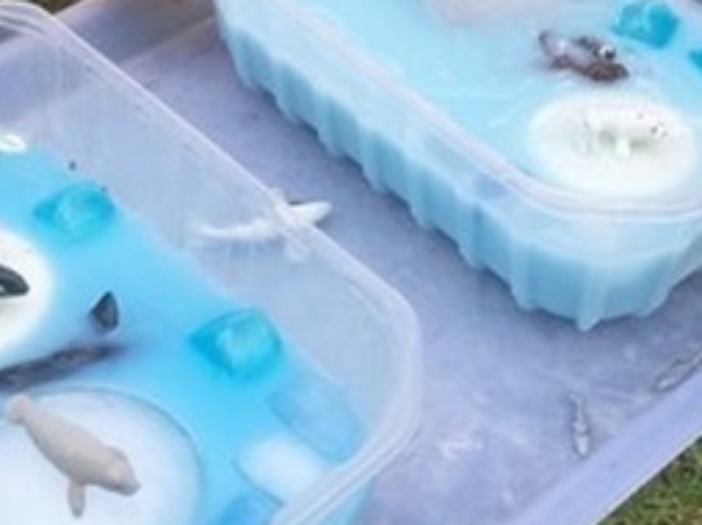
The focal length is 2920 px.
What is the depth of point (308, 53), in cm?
137.9
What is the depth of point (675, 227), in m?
1.280
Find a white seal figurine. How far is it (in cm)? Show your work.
Location: (73, 451)
Endpoints: (9, 402), (128, 495)
Size in the image = √((128 - 9)² + (495 - 402)²) = 151 px
Real size ≈ 6.1 cm
Depth = focal length · real size / size in the image = 2920 · 6.1 / 151 = 118.0 cm
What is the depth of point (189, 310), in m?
1.299
